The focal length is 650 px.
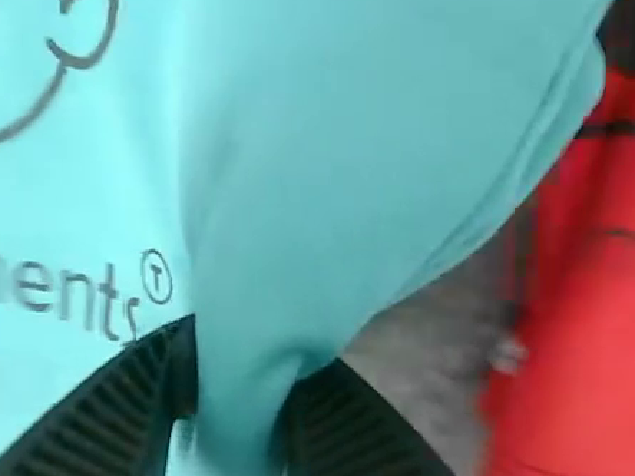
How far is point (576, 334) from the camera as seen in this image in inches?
6.97

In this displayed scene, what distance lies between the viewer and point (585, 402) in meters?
0.181

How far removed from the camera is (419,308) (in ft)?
0.718

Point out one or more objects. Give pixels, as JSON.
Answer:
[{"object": "raised teal shirt", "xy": [377, 145]}]

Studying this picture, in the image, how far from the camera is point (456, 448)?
240 mm

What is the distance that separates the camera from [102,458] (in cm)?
8.9

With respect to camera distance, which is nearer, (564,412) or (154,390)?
(154,390)

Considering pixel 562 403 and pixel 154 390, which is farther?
pixel 562 403

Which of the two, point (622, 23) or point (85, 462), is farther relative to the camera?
point (622, 23)

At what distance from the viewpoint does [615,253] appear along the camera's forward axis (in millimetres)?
171

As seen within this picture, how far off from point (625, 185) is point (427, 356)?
87 mm

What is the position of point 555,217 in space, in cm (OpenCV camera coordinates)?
(6.6, -0.6, 18.8)

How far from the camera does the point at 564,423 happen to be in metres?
0.183

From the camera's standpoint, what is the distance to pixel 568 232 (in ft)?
0.599

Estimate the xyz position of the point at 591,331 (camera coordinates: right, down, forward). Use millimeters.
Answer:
(70, 24, 176)

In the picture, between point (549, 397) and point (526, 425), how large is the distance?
0.011 metres

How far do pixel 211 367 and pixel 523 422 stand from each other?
0.103 metres
